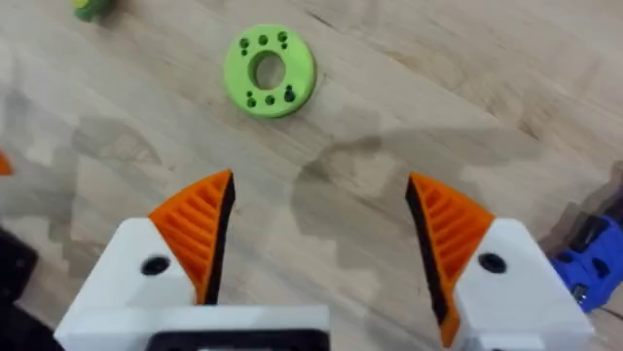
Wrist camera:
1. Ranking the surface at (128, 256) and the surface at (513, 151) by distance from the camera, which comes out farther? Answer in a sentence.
Between the surface at (513, 151) and the surface at (128, 256), the one that lies farther from the camera is the surface at (513, 151).
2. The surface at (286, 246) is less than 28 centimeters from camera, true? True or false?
false
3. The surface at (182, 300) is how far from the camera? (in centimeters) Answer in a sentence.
In this image, the depth of the surface at (182, 300) is roughly 10.6 centimeters.
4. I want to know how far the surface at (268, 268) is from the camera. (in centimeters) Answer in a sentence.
The estimated depth of the surface at (268, 268) from the camera is 37.7 centimeters.
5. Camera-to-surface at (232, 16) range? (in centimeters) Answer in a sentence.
Relative to the camera, the surface at (232, 16) sits at a depth of 36.4 centimeters.
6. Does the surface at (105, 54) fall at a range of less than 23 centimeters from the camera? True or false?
false
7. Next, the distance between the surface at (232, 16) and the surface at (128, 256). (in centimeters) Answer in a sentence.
The segment joining the surface at (232, 16) and the surface at (128, 256) has a length of 30.9 centimeters.
